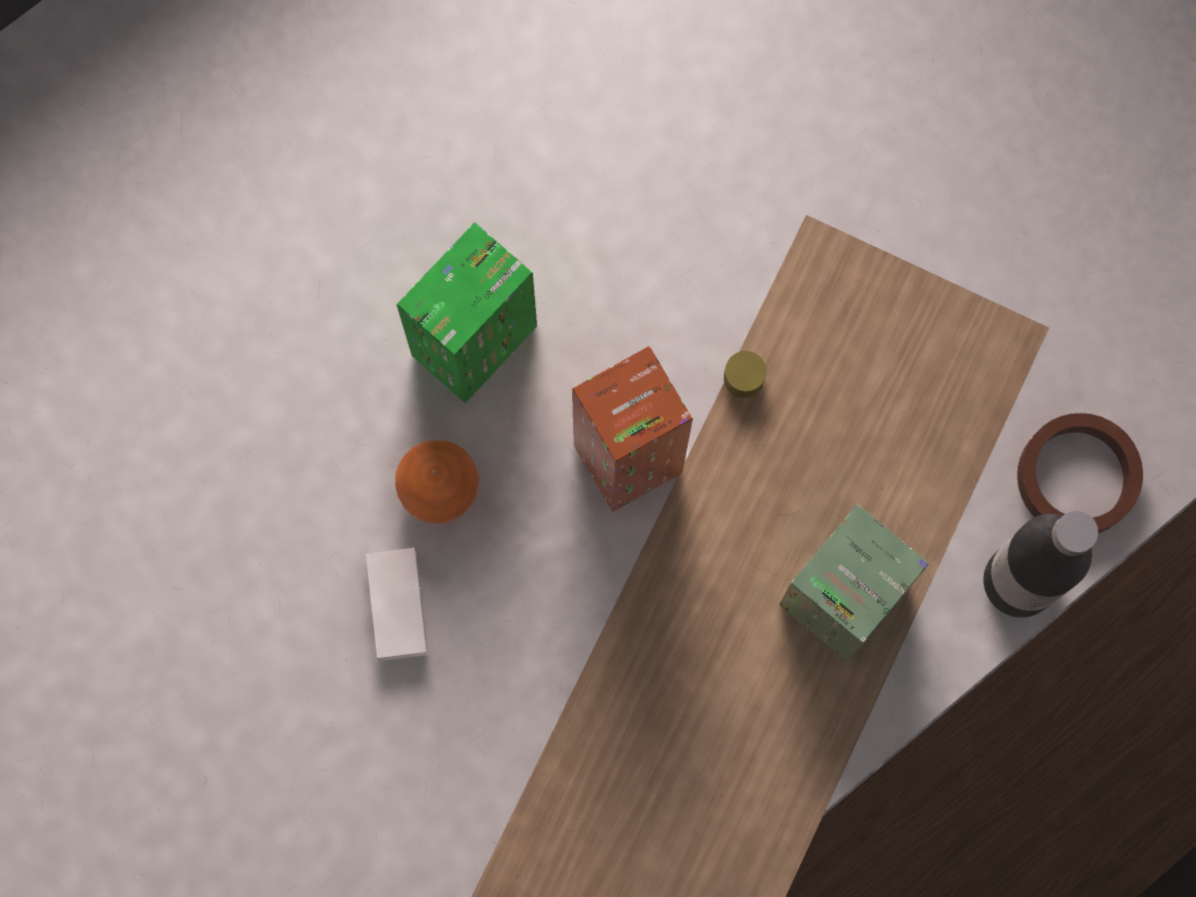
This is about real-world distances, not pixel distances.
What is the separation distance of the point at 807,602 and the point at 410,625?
320mm

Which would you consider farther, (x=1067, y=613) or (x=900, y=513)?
(x=1067, y=613)

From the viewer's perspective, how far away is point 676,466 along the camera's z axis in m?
1.905

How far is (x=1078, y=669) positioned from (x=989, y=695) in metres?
0.113

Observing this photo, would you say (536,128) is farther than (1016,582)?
Yes

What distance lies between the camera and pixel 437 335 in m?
1.807

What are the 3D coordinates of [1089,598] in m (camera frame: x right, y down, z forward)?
(0.592, 0.180, 2.866)

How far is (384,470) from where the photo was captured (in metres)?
1.949

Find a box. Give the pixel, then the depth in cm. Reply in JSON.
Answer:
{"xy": [852, 582], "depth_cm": 181.5}

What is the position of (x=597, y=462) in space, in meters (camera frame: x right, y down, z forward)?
(0.000, 0.011, 1.856)

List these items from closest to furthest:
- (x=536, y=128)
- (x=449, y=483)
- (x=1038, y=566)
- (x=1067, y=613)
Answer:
(x=1038, y=566)
(x=449, y=483)
(x=536, y=128)
(x=1067, y=613)

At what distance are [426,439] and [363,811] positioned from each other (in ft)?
1.005

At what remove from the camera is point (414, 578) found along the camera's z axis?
1910mm

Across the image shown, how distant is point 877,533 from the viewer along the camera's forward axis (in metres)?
1.823

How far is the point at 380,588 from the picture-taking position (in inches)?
75.11

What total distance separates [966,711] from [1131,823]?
23.3cm

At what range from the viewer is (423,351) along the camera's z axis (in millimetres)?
1902

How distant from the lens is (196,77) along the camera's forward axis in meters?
2.020
